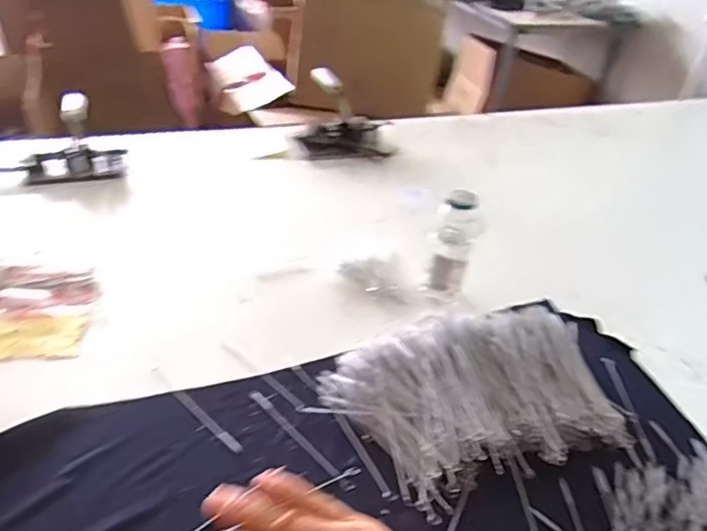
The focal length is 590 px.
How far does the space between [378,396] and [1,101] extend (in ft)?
6.334

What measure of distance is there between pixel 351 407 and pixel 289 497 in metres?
0.355

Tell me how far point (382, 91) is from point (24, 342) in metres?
1.764

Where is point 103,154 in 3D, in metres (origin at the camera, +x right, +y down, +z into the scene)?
(-0.438, -0.190, 1.057)

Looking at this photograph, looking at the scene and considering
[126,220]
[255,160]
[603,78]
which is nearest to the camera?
[126,220]

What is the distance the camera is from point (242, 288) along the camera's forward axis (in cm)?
82.0

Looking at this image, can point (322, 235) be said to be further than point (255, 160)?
No

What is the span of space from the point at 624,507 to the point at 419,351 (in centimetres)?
27.4

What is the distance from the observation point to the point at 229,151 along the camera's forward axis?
1164 mm

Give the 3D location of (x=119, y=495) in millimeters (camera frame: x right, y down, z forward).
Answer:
(-227, 223, 551)

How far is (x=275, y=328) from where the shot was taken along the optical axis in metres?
0.756

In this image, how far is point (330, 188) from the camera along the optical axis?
1.063 m

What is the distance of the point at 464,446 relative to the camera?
23.00 inches

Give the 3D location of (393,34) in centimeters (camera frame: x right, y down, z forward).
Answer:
(13.8, -77.7, 207.9)

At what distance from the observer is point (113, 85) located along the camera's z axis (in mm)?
1975

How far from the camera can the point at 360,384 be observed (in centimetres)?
67.6

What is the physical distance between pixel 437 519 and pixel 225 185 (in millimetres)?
689

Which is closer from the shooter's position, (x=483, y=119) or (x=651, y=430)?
(x=651, y=430)

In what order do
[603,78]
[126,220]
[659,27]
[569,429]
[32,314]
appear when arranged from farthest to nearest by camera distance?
[603,78]
[659,27]
[126,220]
[32,314]
[569,429]

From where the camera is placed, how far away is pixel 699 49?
1890 mm

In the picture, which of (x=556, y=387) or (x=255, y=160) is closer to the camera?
(x=556, y=387)

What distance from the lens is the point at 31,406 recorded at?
626 mm

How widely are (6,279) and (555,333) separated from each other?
724 millimetres
